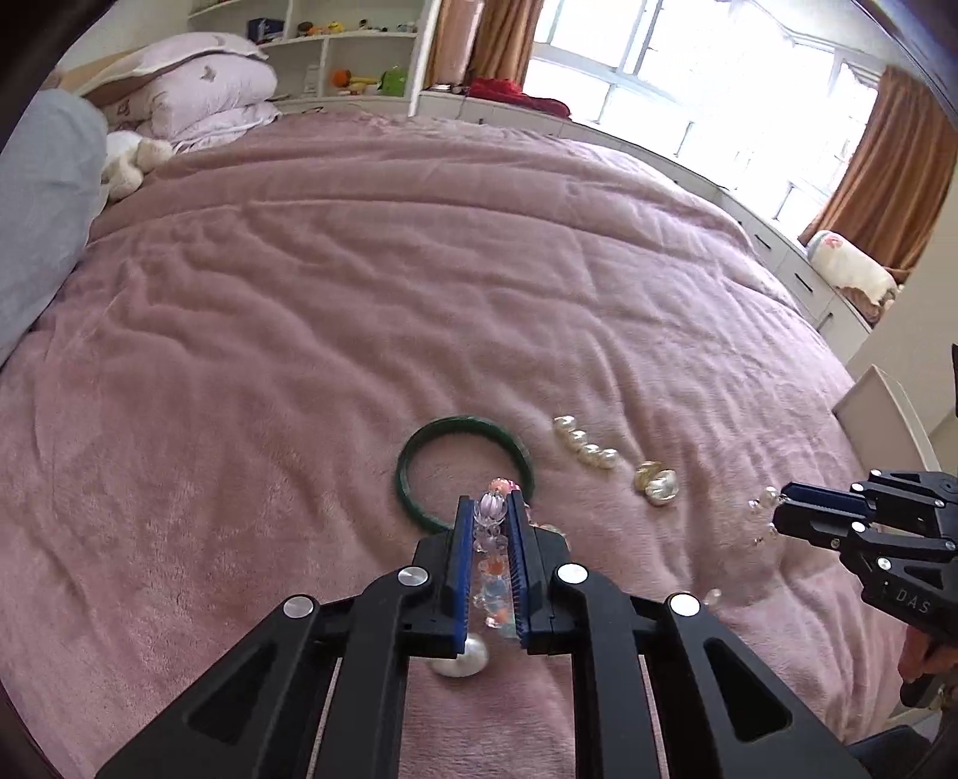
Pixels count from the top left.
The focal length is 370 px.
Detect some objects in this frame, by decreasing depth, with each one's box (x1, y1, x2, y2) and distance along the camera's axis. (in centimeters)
- pearl hair clip: [553, 415, 619, 470], 21.4 cm
- round white pearl earring: [645, 469, 679, 506], 20.6 cm
- round white pearl earring: [428, 633, 489, 678], 13.4 cm

